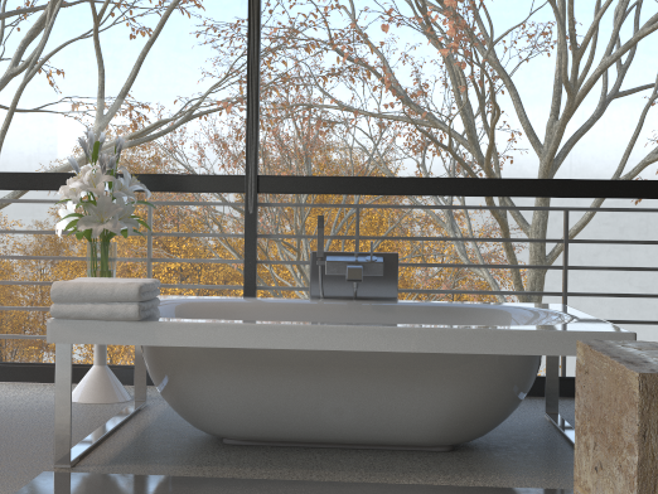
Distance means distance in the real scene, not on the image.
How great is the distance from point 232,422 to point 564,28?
1579cm

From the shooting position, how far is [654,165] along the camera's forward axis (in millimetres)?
7387

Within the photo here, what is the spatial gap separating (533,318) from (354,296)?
86cm

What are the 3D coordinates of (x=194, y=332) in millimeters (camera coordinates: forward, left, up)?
(3730, 450, -285)

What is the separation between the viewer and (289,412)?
404 cm

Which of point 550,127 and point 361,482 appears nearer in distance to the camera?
point 361,482

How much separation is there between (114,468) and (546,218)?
16.2 metres

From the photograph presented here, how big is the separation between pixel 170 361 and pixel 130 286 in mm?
430

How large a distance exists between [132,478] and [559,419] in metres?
2.03

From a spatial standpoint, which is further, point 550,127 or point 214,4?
point 550,127

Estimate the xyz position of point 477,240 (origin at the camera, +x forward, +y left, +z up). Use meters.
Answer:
(8.92, -1.17, 0.06)

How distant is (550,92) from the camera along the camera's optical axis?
735cm

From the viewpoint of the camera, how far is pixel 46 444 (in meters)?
4.14

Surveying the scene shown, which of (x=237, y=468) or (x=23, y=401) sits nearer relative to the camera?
(x=237, y=468)

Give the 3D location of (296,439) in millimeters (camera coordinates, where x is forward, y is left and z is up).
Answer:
(4149, 120, -712)

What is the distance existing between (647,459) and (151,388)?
4.64 meters

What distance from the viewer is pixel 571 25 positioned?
17389 mm

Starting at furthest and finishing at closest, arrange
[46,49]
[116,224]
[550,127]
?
[550,127] > [46,49] > [116,224]

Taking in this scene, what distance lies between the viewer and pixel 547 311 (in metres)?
4.57

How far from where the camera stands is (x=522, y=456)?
4.13m

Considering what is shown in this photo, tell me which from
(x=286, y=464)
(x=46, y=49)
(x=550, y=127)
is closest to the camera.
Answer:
(x=286, y=464)

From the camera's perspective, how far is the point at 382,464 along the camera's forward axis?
3943mm

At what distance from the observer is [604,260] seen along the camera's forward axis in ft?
24.1
